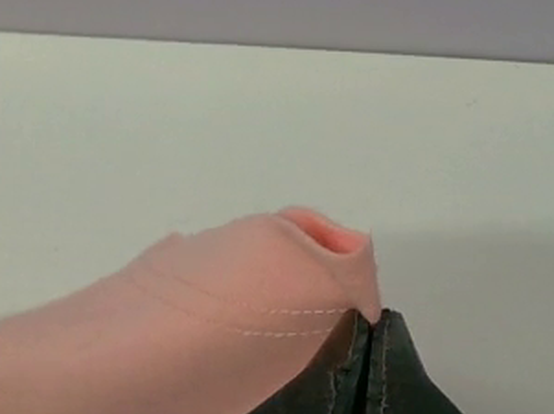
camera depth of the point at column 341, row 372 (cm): 10.6
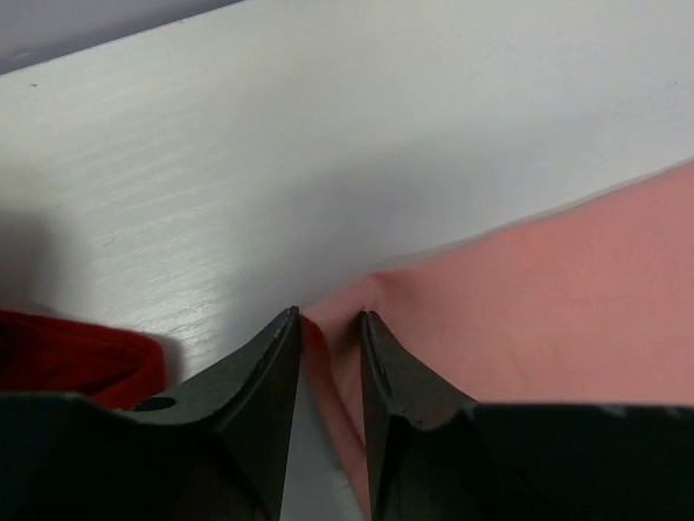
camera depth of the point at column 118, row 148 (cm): 14.9
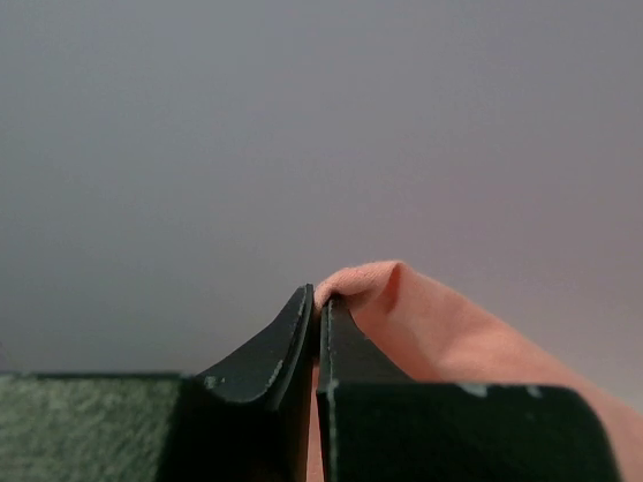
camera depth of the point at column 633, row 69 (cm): 21.4
